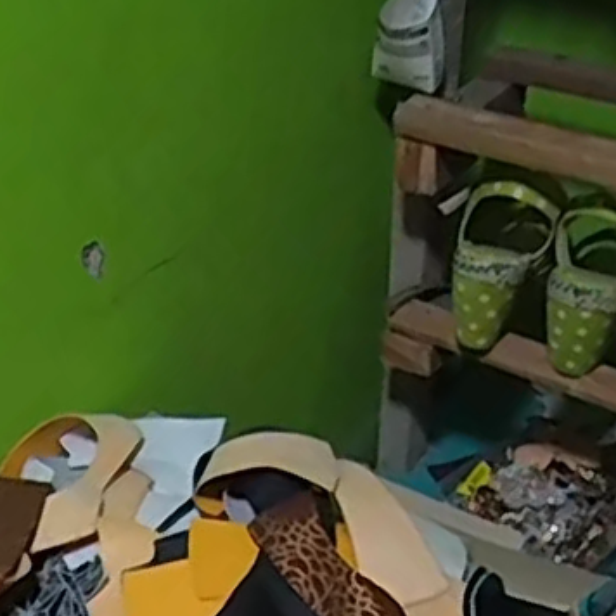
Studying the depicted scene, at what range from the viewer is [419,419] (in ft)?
3.637

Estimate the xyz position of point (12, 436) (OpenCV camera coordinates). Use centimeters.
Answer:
(-19.8, 8.7, 66.4)

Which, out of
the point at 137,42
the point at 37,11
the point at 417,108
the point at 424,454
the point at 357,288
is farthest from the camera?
the point at 424,454

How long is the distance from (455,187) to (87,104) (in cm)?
34.3

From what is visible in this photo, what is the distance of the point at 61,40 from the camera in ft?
1.990

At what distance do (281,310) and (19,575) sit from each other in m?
0.418

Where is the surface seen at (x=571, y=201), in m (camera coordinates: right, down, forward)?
(0.224, -0.090, 0.859)

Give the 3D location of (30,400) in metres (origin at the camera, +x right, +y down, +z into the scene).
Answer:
(-0.187, 0.063, 0.669)

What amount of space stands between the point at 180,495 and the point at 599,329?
14.56 inches

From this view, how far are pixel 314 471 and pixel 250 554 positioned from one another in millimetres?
65

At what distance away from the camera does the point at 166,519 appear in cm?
61.9

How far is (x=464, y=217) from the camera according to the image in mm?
885

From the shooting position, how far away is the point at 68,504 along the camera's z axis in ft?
2.070

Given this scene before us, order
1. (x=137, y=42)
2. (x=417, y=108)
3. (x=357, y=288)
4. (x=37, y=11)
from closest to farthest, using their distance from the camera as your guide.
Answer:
(x=37, y=11) → (x=137, y=42) → (x=417, y=108) → (x=357, y=288)

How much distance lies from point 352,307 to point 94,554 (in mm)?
472

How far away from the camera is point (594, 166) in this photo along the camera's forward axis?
29.89 inches

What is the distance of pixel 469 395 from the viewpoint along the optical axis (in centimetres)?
122.9

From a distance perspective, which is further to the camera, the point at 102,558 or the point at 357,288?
the point at 357,288

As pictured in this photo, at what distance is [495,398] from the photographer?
1215 mm

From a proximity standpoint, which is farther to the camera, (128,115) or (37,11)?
(128,115)

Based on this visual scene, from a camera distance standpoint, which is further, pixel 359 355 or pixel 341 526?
pixel 359 355

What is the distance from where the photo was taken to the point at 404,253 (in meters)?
0.988

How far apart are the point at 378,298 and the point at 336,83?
23.6cm
